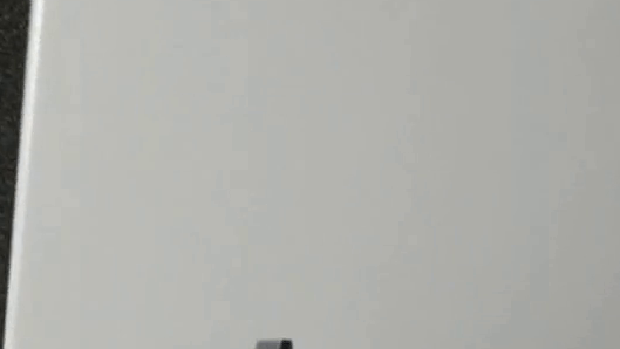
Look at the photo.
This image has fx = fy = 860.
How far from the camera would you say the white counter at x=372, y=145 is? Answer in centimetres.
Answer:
29.3 centimetres
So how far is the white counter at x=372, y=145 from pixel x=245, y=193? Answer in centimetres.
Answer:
4.6 centimetres
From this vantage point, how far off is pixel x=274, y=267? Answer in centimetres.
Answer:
30.5 centimetres
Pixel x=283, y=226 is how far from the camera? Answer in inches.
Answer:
11.8 inches
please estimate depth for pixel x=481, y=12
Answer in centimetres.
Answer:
28.1 centimetres
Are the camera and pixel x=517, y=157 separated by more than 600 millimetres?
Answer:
no
